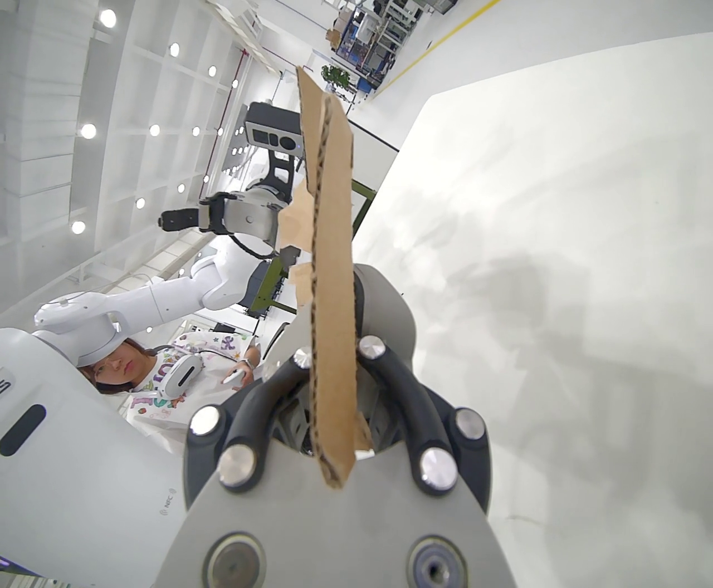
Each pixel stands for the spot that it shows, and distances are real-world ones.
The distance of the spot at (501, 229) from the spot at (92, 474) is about 0.597m.
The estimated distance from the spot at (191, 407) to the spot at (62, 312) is 0.503m.
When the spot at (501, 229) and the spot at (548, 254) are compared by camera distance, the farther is the spot at (501, 229).
